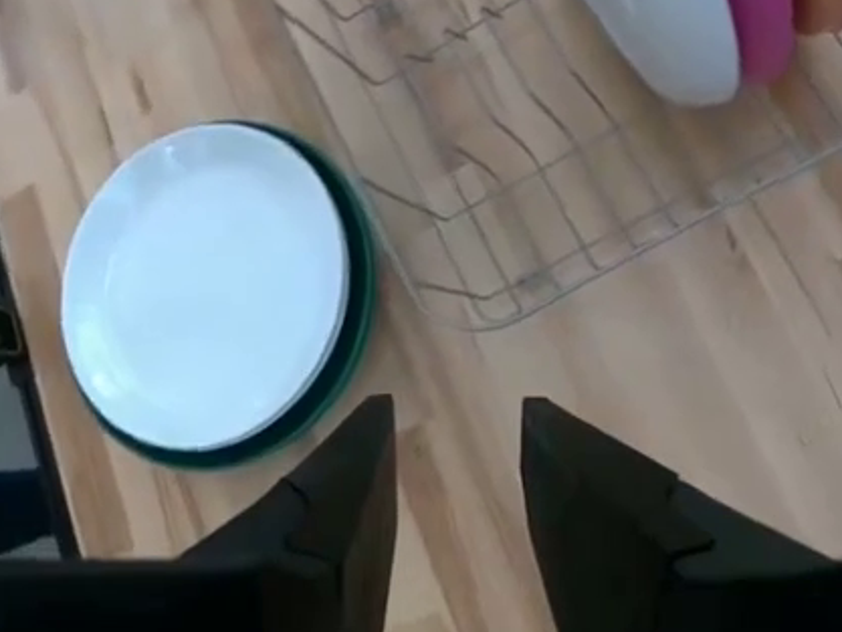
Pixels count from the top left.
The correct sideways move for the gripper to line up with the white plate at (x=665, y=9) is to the right.
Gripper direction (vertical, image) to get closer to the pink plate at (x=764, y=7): up.
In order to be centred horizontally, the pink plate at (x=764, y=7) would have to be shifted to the left.
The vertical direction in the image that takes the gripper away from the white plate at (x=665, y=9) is down.
